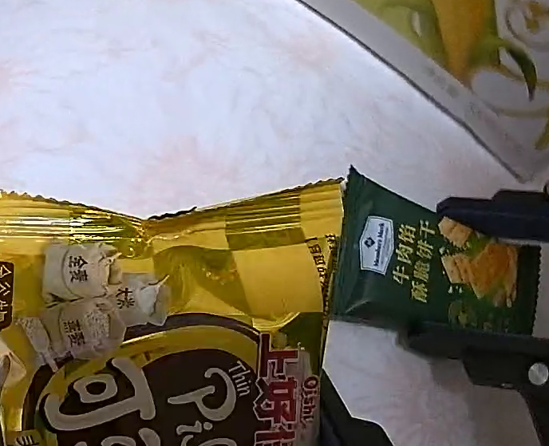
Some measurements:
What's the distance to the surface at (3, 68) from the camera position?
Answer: 16.8 cm
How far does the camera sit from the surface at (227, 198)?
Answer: 17.4 cm
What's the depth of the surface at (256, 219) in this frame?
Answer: 9.5 cm
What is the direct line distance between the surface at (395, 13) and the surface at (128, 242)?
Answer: 17.2 cm
